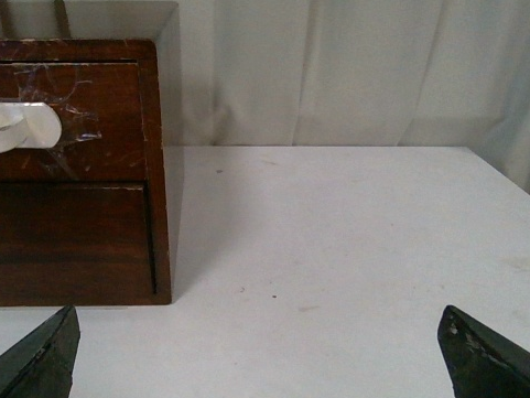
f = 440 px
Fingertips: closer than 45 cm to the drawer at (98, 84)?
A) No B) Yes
B
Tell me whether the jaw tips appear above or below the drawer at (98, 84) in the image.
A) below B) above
A
